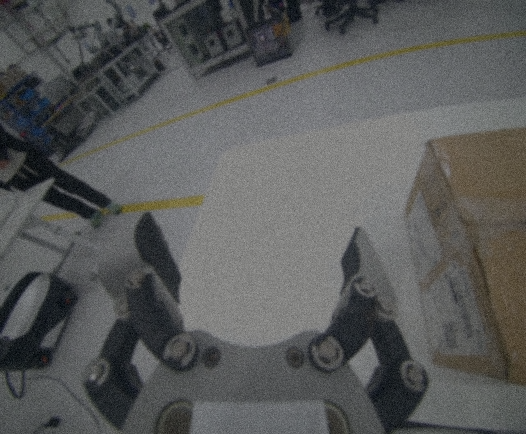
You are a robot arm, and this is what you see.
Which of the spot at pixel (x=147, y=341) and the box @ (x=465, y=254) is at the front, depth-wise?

The closer one is the spot at pixel (x=147, y=341).

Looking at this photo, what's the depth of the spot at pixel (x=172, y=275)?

About 10.3 centimeters from the camera.

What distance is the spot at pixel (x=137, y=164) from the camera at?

Somewhere near 224.6 centimeters.

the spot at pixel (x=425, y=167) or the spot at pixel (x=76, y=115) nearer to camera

The spot at pixel (x=425, y=167) is nearer.

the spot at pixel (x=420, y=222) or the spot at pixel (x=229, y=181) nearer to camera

The spot at pixel (x=420, y=222) is closer.

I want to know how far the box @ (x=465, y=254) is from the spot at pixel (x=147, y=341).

That's roughly 25.0 centimeters.

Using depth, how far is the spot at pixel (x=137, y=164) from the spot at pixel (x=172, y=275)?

Approximately 261.7 centimeters.

